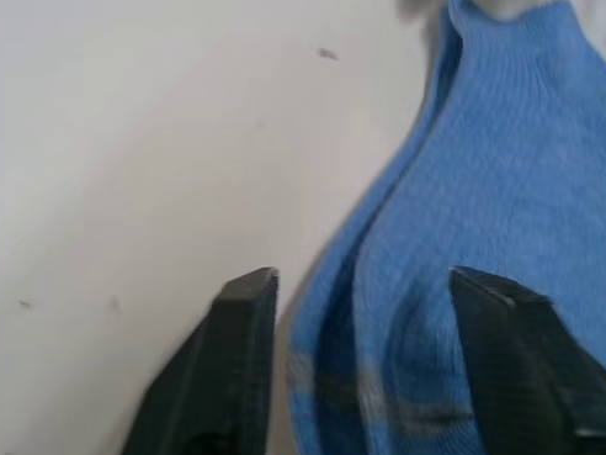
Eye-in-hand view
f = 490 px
Tell me the depth offset from the sock seen at (504, 186) to pixel (478, 41).

3 cm

please estimate depth for pixel (471, 285)

9 cm

How far apart, point to point, are pixel (341, 37) and the sock seen at (504, 186)?

8 cm

Is pixel (530, 382) out past 2.7 cm from the camera? Answer yes or no.

Yes

How far is pixel (251, 149) from me, looking through this camera?

14 cm

How far off is pixel (548, 318) from pixel (251, 149)?

9 cm

